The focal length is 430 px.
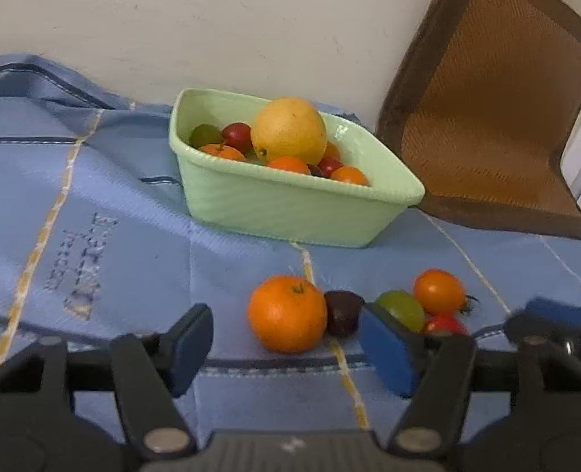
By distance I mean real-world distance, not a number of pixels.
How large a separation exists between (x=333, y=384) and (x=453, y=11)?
375mm

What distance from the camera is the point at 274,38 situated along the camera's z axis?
36.7 centimetres

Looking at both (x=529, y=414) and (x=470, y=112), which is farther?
(x=470, y=112)

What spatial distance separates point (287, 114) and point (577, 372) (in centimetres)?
28.5

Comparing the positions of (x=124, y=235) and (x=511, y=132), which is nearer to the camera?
(x=124, y=235)

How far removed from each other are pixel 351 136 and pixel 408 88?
10.4 cm

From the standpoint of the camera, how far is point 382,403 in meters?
0.186

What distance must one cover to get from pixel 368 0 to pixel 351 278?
0.278m

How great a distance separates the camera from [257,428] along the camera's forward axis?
159 millimetres

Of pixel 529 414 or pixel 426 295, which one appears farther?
pixel 426 295

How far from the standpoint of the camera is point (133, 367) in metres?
0.081

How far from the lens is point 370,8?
0.372 meters

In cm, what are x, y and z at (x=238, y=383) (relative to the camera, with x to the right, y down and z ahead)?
(-2.2, 6.3, 17.5)

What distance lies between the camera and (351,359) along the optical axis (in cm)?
20.4

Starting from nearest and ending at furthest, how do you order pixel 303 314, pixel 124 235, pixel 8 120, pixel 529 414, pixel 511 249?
1. pixel 529 414
2. pixel 303 314
3. pixel 124 235
4. pixel 8 120
5. pixel 511 249

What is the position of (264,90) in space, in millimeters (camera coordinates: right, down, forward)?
(-26, -142, 399)

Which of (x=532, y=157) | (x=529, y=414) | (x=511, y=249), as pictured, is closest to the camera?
(x=529, y=414)

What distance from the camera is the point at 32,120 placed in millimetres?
276

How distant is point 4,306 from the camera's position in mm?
159

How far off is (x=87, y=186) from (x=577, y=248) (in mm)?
515

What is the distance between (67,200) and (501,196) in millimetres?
447

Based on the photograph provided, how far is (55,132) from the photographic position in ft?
0.891

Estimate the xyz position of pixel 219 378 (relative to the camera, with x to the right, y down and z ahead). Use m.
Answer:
(-0.030, 0.061, 0.173)
